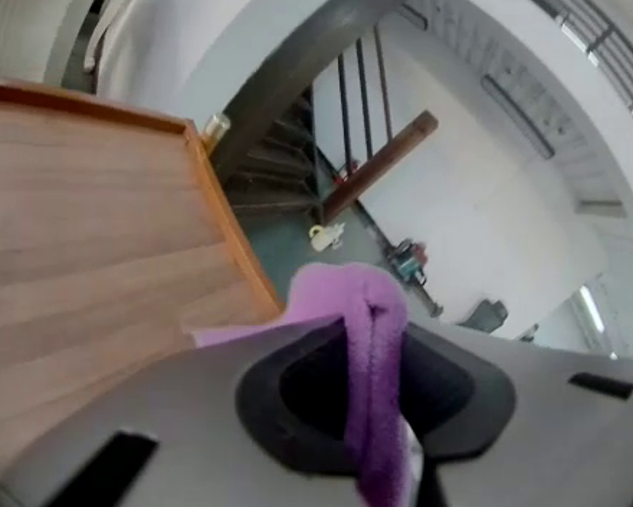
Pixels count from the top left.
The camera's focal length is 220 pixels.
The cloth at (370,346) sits nine centimetres from the camera.
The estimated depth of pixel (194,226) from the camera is nineteen centimetres.
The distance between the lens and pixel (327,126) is two hundred eighty-nine centimetres.
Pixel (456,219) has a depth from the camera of two hundred forty-two centimetres.
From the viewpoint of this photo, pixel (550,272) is one hundred ninety-four centimetres away.
